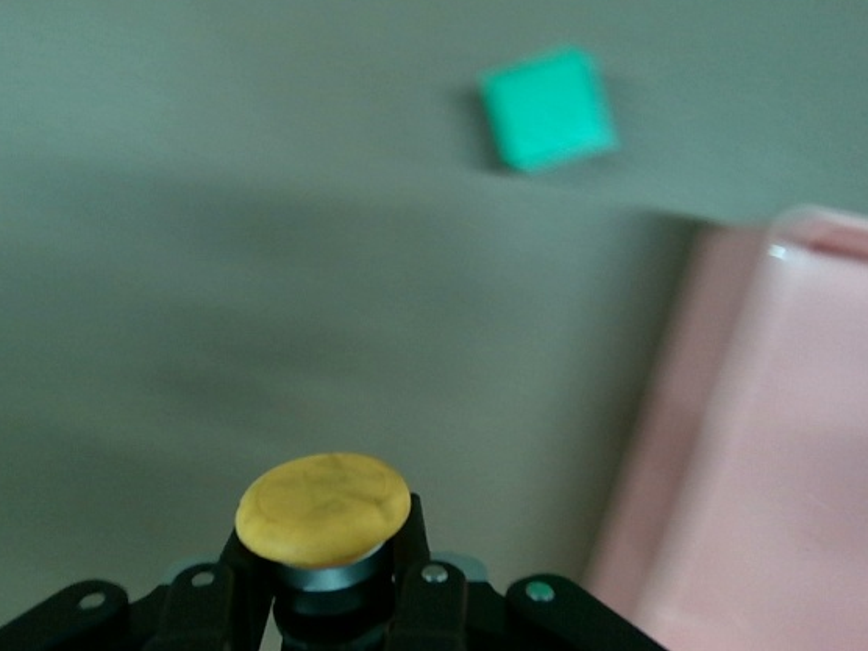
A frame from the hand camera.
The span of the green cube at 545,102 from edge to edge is 5.7cm.
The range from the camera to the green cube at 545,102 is 30.2cm.
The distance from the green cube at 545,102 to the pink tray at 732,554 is 30.3cm.
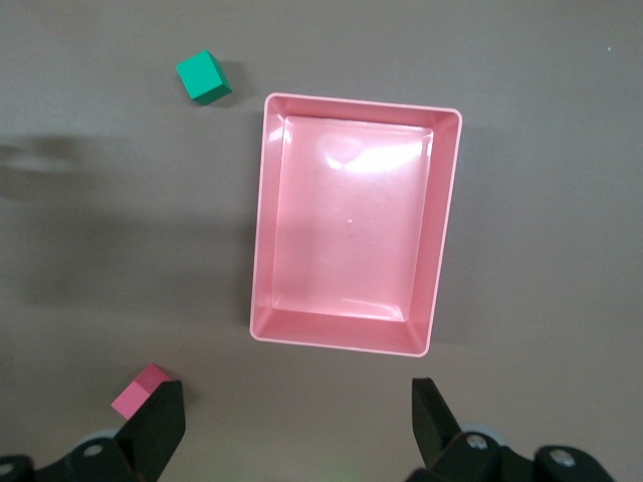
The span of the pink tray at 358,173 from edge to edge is 24.3cm.
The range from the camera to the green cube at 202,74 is 52.0cm.
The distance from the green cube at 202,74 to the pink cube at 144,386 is 46.9cm.
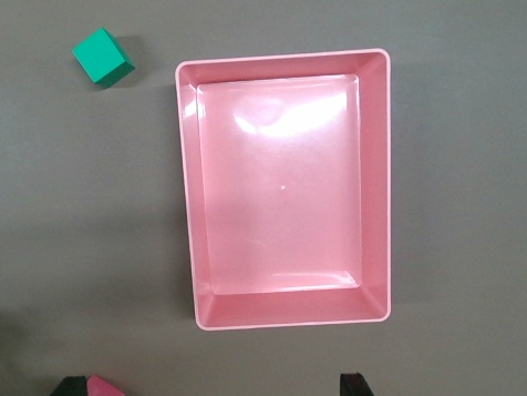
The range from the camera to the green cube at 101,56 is 52.8cm.
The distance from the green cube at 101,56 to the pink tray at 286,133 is 25.6cm.
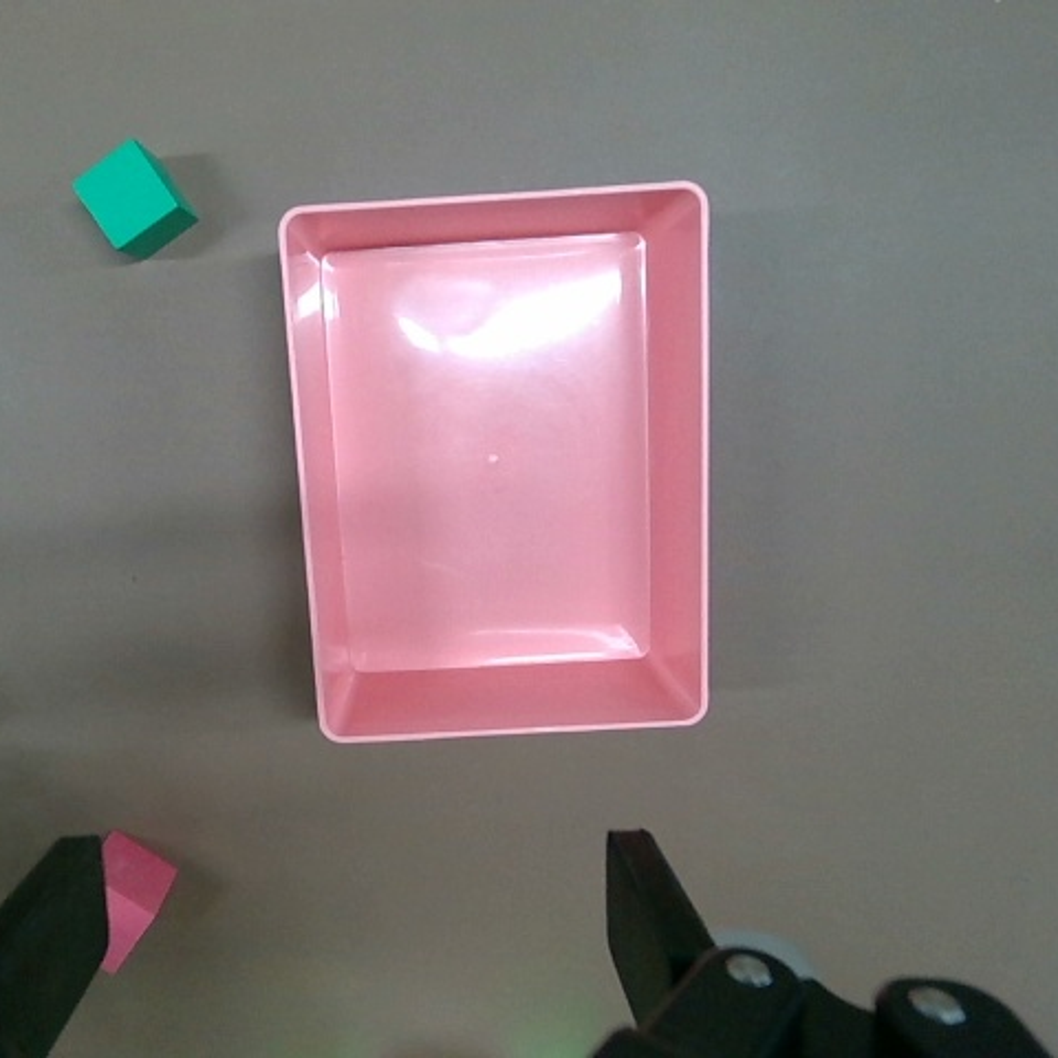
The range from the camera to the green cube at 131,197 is 52.6cm.
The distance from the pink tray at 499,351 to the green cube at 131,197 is 25.5cm.
